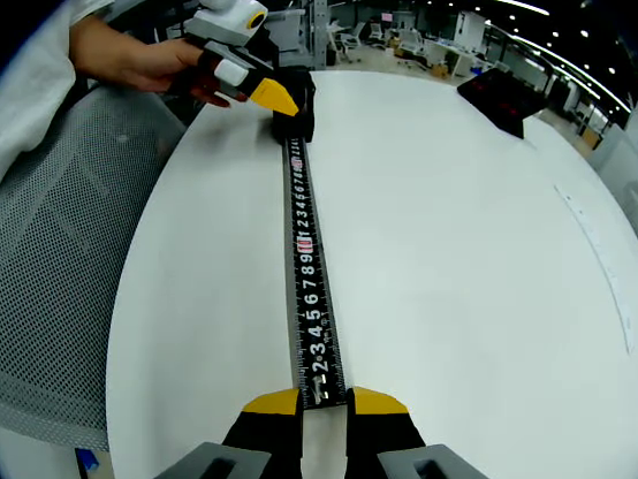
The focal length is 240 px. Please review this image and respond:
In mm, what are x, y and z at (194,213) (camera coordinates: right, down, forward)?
(-115, -26, 204)

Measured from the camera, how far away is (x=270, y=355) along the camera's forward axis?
0.134m

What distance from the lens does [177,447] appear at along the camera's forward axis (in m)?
0.092

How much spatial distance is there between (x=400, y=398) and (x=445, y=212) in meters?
0.165

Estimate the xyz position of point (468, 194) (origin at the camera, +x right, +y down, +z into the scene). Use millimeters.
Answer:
(158, -53, 222)

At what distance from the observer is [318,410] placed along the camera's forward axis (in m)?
0.112

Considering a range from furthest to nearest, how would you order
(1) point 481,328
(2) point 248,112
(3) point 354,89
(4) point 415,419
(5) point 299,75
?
(3) point 354,89 > (2) point 248,112 > (5) point 299,75 > (1) point 481,328 > (4) point 415,419

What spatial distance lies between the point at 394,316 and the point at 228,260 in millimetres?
125

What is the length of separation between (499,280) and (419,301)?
84 millimetres

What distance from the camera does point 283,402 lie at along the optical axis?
3.19 inches

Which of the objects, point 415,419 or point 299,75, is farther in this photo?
point 299,75

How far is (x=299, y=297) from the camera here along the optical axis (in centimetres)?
14.5

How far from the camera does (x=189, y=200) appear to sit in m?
0.214

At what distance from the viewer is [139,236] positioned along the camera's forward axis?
0.190m

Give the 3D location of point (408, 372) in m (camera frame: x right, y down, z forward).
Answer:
(0.055, 0.081, 0.126)

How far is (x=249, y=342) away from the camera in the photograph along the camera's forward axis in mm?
138

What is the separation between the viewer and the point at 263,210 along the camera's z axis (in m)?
0.203

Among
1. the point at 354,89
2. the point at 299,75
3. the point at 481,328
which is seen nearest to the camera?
the point at 481,328

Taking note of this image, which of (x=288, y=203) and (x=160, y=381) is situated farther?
(x=288, y=203)

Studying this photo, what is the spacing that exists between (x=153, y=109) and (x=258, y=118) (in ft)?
0.564

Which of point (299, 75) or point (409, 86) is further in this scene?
point (409, 86)

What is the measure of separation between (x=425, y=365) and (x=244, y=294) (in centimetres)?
12.9

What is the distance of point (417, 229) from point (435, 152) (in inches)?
5.53
